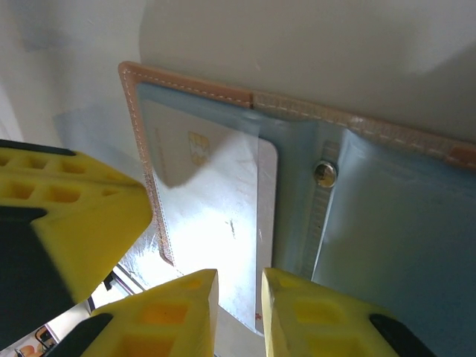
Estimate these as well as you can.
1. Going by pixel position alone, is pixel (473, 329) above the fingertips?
no
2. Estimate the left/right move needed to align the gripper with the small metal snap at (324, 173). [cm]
1.9 right
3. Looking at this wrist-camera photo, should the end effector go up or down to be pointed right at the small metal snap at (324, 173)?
up
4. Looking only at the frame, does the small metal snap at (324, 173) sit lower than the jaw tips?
no
